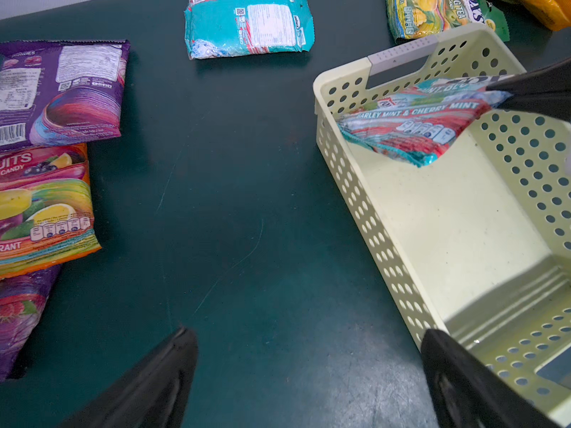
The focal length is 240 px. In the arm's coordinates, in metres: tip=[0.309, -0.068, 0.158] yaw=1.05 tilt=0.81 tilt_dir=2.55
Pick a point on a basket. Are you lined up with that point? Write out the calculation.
Basket: at (511, 250)
Going straight down, the gripper lands at: (298, 315)
Error right in the image ≈ 0.235 m
Error up in the image ≈ 0.061 m
Image right, in the arm's axes = (cos(yaw), sin(yaw)) = (cos(1.05), sin(1.05)) = (0.498, 0.867)
Image up, in the arm's axes = (-sin(yaw), cos(yaw)) = (-0.867, 0.498)
Move = error right × image right + error up × image up = 0.235 × (0.498, 0.867) + 0.061 × (-0.867, 0.498) = (0.064, 0.234) m
Target = tip + move = (0.309, -0.068) + (0.064, 0.234) = (0.373, 0.166) m
Length of the move = √(0.064² + 0.234²) = 0.243 m
Lined up (within 0.02 m)? 0.243 ≥ 0.02, so no
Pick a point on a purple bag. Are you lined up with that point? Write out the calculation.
Purple bag: at (55, 97)
Going straight down, the gripper lands at: (298, 315)
Error right in the image ≈ -0.265 m
Error up in the image ≈ 0.205 m
Image right, in the arm's axes = (cos(yaw), sin(yaw)) = (cos(1.05), sin(1.05)) = (0.498, 0.867)
Image up, in the arm's axes = (-sin(yaw), cos(yaw)) = (-0.867, 0.498)
Move = error right × image right + error up × image up = -0.265 × (0.498, 0.867) + 0.205 × (-0.867, 0.498) = (-0.310, -0.128) m
Target = tip + move = (0.309, -0.068) + (-0.310, -0.128) = (-0.001, -0.196) m
Length of the move = √((-0.310)² + (-0.128)²) = 0.335 m
Lined up (within 0.02 m)? 0.335 ≥ 0.02, so no
